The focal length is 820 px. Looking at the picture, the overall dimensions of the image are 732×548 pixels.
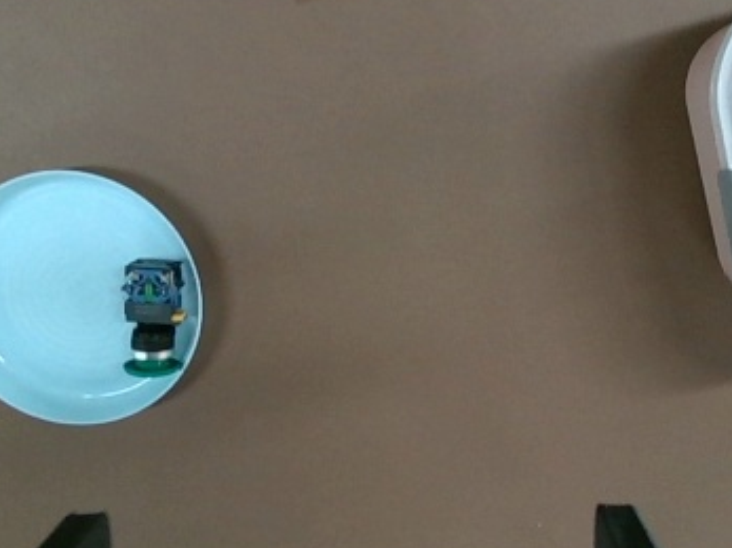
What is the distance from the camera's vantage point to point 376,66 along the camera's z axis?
0.545 m

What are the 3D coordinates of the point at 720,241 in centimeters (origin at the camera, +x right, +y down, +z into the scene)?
(22.1, -2.0, 49.6)

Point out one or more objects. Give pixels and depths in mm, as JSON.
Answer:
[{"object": "blue plate", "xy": [24, 331], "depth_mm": 604}]

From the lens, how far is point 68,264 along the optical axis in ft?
1.939

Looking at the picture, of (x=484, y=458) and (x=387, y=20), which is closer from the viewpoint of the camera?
(x=387, y=20)

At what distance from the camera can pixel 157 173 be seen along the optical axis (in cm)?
57.3

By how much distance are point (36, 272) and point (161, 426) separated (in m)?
0.143

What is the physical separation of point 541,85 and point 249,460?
34.5 centimetres

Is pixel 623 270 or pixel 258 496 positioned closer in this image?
pixel 623 270

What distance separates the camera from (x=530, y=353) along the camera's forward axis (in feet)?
1.934

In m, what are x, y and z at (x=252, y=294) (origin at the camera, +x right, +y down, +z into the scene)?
(-0.080, 0.014, 0.590)

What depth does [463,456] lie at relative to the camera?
61.2 centimetres

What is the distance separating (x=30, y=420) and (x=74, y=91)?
0.246 metres

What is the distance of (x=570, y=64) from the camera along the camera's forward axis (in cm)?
53.7

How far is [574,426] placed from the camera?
601 mm

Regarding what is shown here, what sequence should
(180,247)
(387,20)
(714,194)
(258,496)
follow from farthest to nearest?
1. (258,496)
2. (180,247)
3. (387,20)
4. (714,194)

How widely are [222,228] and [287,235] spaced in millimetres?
46

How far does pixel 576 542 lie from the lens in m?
0.624
